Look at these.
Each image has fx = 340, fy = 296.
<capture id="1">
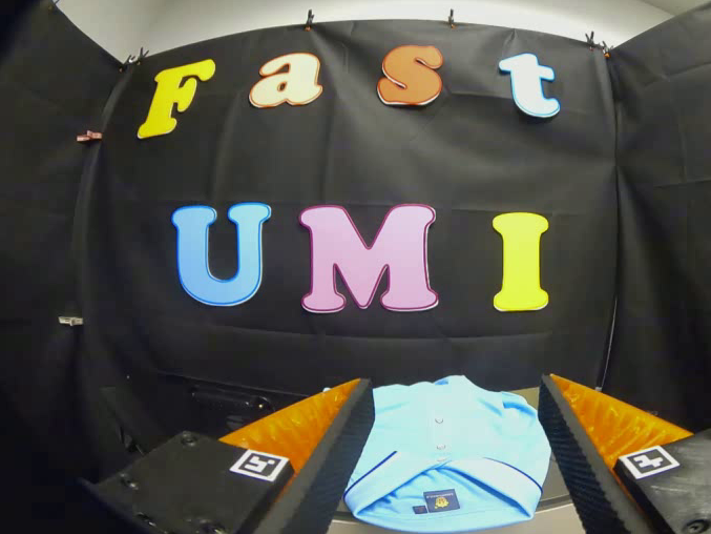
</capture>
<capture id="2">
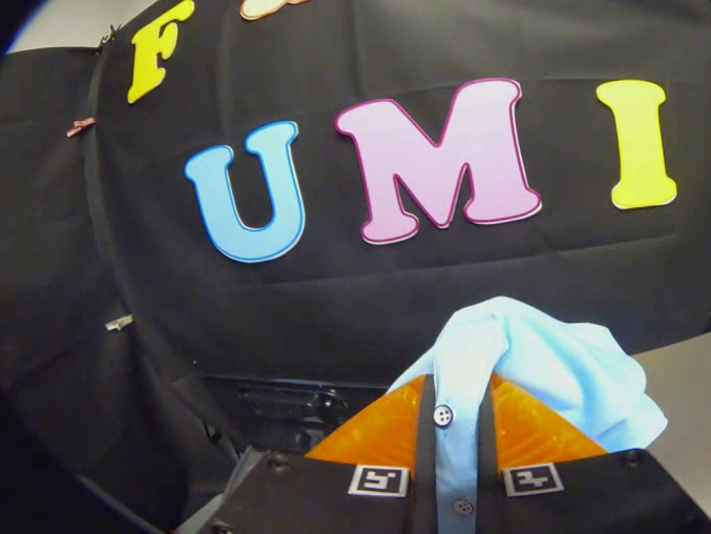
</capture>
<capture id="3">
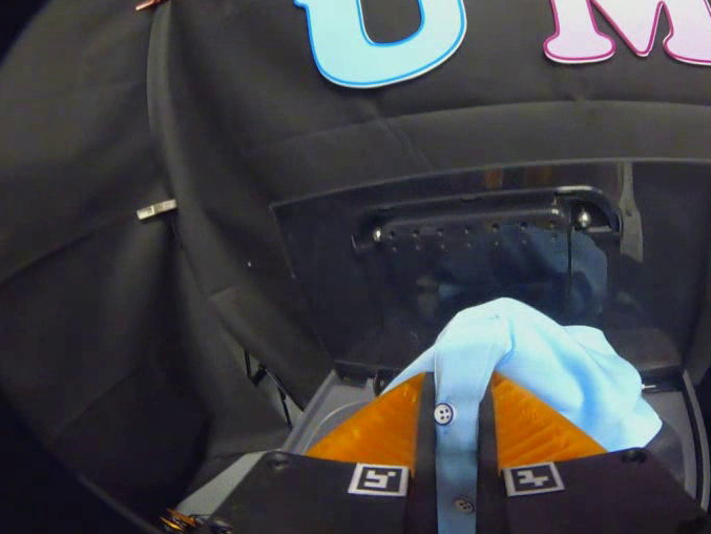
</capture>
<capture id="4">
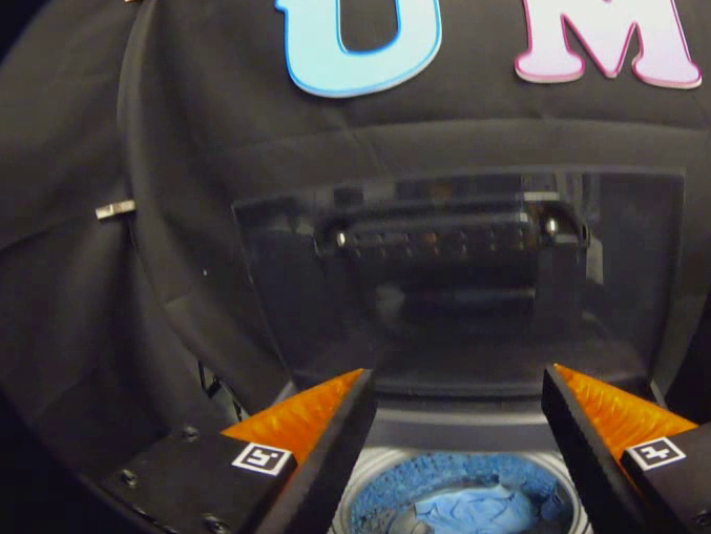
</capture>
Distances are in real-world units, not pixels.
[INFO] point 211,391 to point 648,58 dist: 144.2 cm
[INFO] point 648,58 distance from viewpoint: 29.7 cm
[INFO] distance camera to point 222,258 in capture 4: 76.8 cm
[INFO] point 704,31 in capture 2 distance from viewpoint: 27.4 cm
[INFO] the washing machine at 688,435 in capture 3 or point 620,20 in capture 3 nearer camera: The washing machine at 688,435 in capture 3
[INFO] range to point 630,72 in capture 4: 32.4 cm
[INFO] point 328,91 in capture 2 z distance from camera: 61.9 cm
